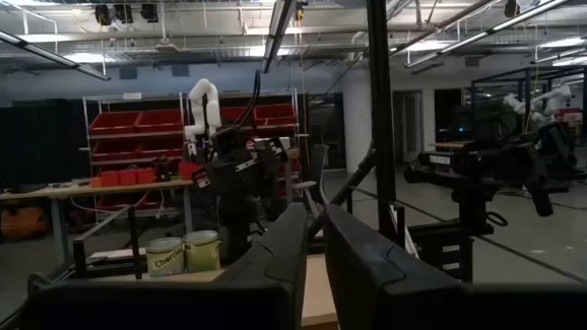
(1) Which has the larger distance to the camera, pixel <371, 288> or pixel <518, 70>?
Solution: pixel <518, 70>
(2) How far does pixel <579, 105> lie from the point of view of this shot in cm?
Solution: 434
(3) Tell me how far into the scene pixel <334, 132> sits, measured from the camera. (in cm)
Solution: 488
(4) What's the distance to pixel <174, 75> from the camera position in cm?
Solution: 480
